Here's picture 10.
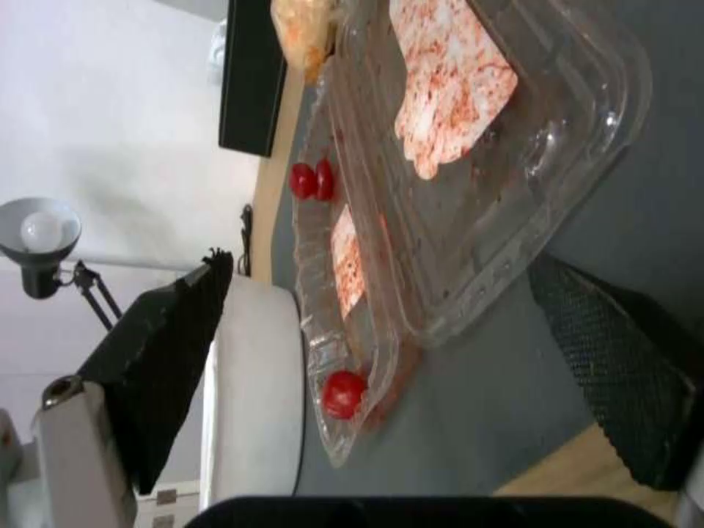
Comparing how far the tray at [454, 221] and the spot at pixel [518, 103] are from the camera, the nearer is the spot at pixel [518, 103].
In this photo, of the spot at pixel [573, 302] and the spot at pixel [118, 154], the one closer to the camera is the spot at pixel [573, 302].
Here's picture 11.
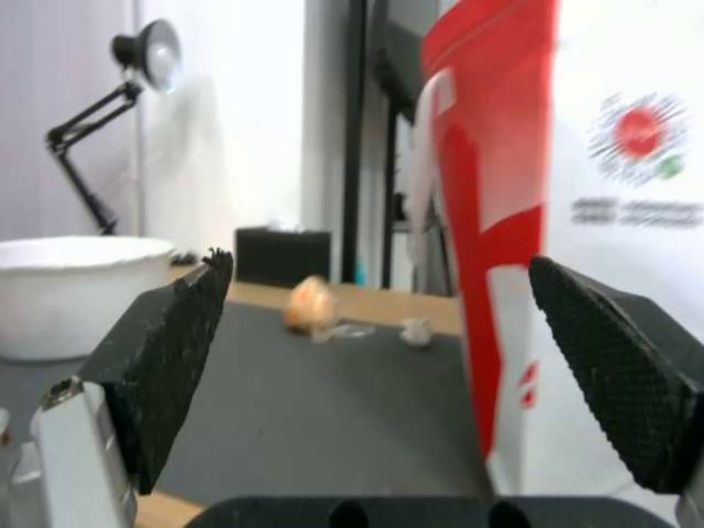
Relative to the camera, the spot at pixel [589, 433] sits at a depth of 20.6 cm.
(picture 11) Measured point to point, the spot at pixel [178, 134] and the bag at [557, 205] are 104.9 cm apart.
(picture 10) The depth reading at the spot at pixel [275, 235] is 55.5 cm.
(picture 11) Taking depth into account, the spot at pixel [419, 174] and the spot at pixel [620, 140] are 14.6 cm apart.
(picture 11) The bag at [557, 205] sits 21.1 cm from the camera.
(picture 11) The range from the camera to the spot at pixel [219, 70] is 95.9 cm.
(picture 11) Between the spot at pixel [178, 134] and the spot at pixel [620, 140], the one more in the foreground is the spot at pixel [620, 140].
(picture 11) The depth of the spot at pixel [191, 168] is 101.4 cm.
